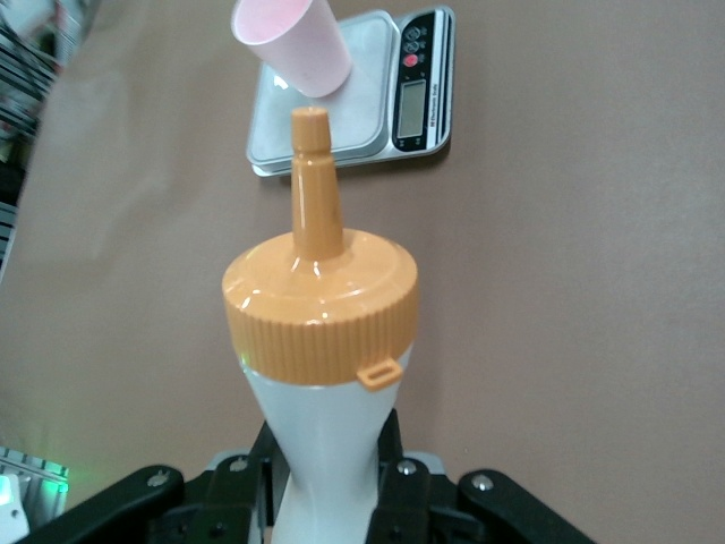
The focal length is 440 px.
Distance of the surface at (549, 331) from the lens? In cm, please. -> Approx. 30.7 centimetres.
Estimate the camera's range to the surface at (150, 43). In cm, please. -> Approx. 62.9 centimetres.
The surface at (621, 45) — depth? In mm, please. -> Approx. 336 millimetres.
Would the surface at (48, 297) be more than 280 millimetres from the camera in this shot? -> Yes.
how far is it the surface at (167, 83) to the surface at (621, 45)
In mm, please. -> Approx. 533 millimetres.
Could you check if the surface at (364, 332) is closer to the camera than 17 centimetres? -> Yes.
